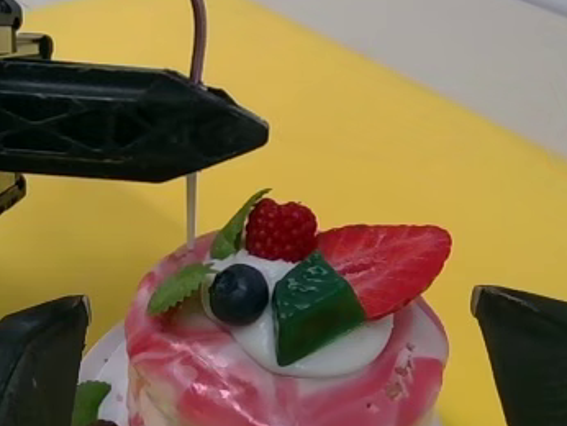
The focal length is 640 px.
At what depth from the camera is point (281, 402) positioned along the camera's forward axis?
0.143 meters

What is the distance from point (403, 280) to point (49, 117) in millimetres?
95

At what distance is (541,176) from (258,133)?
242mm

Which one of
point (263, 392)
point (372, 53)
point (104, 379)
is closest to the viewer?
point (263, 392)

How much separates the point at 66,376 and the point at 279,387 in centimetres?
6.5

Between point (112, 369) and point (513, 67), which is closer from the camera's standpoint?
point (112, 369)

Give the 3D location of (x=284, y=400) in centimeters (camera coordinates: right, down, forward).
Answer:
(0.0, 4.3, 14.3)

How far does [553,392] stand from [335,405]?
0.069 metres

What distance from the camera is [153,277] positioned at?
0.173 metres

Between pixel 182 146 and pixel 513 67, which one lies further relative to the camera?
pixel 513 67

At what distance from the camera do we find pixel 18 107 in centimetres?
15.1

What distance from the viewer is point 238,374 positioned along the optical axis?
14.5 centimetres

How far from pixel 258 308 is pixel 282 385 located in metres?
0.019

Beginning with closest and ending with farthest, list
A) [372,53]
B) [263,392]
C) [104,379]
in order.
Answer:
[263,392]
[104,379]
[372,53]

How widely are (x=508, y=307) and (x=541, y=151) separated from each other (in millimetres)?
308

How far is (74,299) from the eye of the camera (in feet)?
0.320

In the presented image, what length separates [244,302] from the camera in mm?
149

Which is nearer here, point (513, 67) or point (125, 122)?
point (125, 122)

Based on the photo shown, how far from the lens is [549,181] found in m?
0.356

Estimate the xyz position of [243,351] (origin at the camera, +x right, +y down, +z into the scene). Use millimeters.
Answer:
(-10, 33, 147)

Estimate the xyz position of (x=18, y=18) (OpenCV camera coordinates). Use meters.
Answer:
(-0.075, -0.055, 0.176)

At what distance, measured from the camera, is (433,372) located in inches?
6.25

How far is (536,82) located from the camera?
1.593ft
